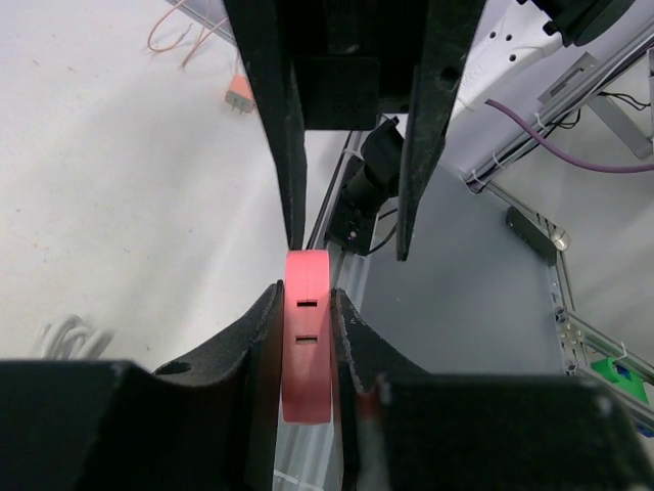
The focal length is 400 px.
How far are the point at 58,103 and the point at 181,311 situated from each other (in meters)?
0.29

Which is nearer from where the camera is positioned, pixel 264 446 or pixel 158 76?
pixel 264 446

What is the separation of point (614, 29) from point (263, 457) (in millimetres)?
820

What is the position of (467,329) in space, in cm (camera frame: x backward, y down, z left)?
(-62.0, 12.7, -22.1)

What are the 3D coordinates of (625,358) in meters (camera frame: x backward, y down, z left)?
(-0.749, 0.209, -0.569)

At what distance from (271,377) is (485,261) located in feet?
2.38

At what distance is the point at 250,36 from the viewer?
5.95 inches

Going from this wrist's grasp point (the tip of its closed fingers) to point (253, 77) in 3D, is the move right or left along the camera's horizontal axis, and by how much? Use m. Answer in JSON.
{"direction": "left", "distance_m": 0.023}

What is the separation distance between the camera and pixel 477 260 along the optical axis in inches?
28.93

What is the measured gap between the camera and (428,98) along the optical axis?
157mm

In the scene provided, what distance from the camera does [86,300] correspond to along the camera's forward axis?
373mm

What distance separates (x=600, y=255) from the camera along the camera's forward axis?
3.330 feet

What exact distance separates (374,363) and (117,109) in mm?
545

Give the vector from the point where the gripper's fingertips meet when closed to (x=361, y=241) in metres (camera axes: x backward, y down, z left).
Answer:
(-0.436, -0.027, -0.058)

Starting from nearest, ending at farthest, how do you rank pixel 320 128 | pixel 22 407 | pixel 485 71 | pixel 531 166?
pixel 22 407 → pixel 320 128 → pixel 485 71 → pixel 531 166

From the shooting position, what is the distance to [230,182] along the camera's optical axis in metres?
0.54

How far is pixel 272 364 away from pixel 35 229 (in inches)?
15.63

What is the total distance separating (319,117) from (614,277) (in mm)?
1155

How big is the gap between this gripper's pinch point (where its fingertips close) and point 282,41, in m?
0.10

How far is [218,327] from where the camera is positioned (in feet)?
1.39

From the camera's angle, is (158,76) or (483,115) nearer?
(158,76)

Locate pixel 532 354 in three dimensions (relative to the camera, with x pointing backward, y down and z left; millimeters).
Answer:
(-673, 180, -351)

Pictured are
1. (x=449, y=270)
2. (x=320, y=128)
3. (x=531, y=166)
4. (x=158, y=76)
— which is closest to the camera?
(x=320, y=128)

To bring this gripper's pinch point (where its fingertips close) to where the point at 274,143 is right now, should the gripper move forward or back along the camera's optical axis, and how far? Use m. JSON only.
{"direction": "forward", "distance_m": 0.023}

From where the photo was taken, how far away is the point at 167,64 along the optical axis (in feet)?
1.95

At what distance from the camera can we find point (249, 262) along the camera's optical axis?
0.49 meters

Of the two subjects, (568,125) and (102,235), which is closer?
(102,235)
